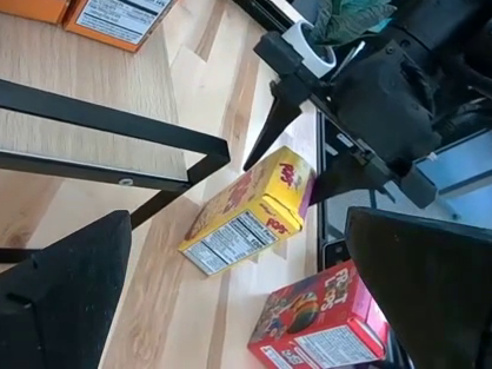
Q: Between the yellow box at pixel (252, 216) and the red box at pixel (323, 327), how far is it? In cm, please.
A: 11 cm
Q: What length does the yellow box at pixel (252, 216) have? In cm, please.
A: 15 cm
